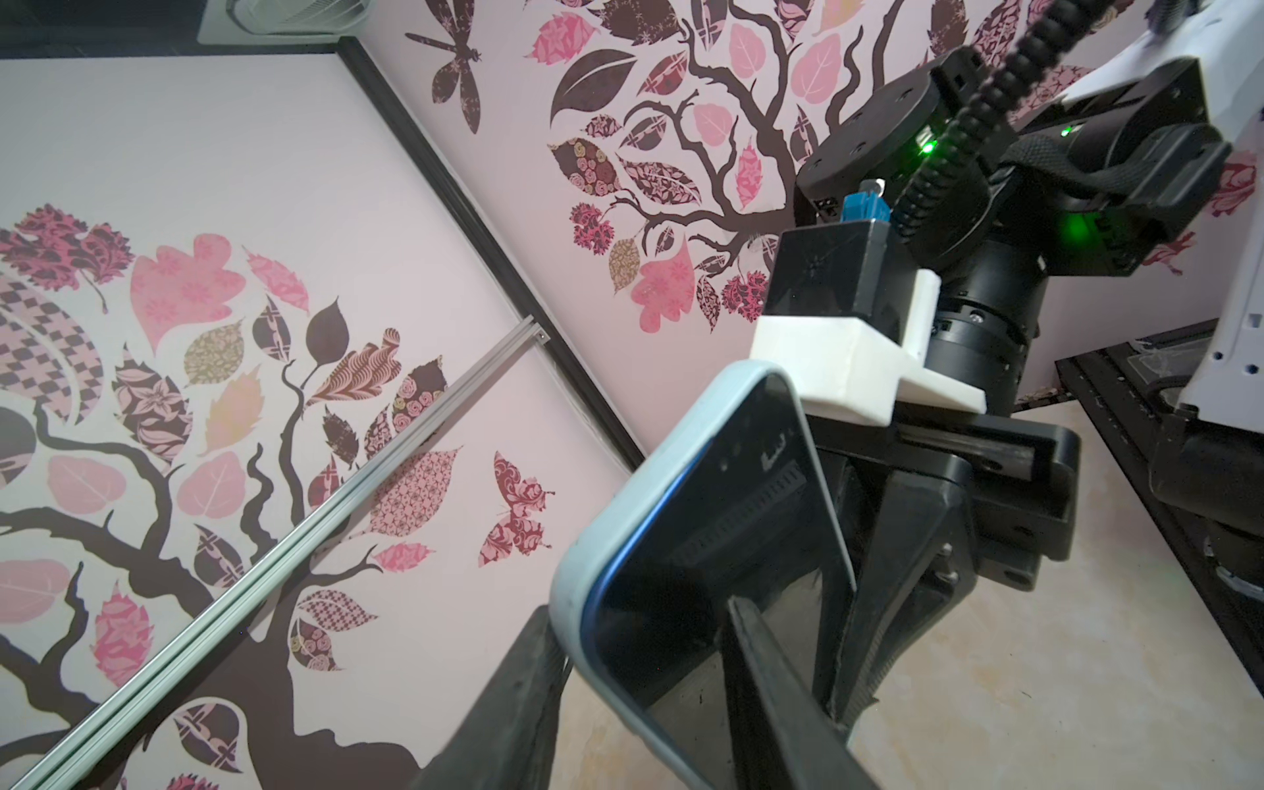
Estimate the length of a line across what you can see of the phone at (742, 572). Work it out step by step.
Real size ≈ 7.4 cm
Edge pixels: (619, 716), (823, 479)
Size in pixels = sqrt((823 - 619)^2 + (716 - 479)^2) = 313 px
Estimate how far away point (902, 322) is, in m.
0.120
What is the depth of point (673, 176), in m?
0.670
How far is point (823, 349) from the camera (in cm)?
10.9
